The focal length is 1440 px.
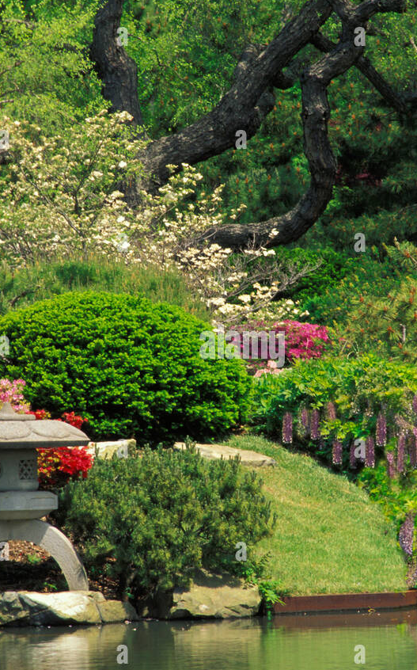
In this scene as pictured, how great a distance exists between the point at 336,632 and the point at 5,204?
14994mm

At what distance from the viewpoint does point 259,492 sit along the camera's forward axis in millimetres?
16455

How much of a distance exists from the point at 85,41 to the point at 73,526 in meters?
23.8

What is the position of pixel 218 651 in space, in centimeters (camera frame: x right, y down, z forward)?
(9, 288, 1298)

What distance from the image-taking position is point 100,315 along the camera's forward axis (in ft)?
65.0

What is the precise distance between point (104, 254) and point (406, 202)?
39.9ft

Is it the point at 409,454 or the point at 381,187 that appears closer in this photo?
the point at 409,454

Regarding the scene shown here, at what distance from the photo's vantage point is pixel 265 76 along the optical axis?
33260 millimetres

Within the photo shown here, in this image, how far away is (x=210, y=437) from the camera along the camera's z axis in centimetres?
2047

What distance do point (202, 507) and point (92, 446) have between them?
2.98m

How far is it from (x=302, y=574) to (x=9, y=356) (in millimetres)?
5588

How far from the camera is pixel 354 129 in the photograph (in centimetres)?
3424

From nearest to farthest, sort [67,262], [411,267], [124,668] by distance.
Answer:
1. [124,668]
2. [67,262]
3. [411,267]

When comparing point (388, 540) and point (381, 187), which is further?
point (381, 187)

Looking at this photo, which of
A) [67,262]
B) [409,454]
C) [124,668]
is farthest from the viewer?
[67,262]

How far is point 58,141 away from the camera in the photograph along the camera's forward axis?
2994cm

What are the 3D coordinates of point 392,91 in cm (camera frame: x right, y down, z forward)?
(427, -565, 3346)

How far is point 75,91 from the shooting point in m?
34.4

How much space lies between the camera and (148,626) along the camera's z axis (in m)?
15.1

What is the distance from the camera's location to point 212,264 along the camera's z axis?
26.5 m

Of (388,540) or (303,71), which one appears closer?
(388,540)

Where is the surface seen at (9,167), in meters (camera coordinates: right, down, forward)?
(-4.20, -3.53, 30.52)

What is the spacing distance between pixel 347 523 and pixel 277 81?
18.2 meters
